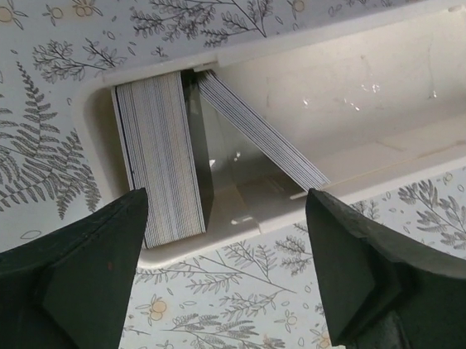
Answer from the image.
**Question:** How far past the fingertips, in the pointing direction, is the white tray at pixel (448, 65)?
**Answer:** 13.0 centimeters

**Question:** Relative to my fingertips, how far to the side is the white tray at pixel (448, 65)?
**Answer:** 15.6 centimeters right

